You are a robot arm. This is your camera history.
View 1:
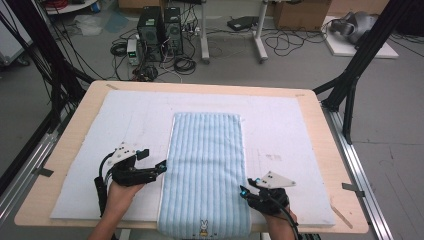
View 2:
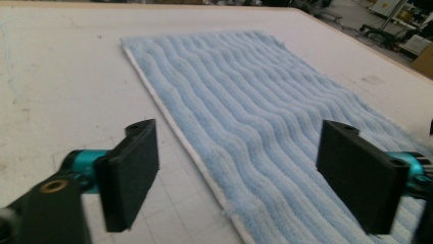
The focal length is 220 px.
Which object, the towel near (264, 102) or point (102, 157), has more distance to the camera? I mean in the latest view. The towel near (264, 102)
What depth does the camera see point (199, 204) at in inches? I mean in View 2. 5.9 in
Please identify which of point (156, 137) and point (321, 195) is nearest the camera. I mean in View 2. Point (156, 137)
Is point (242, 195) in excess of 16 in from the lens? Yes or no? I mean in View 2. No
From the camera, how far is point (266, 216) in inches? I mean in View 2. 6.1 in
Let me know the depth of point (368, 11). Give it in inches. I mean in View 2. 153.6 in
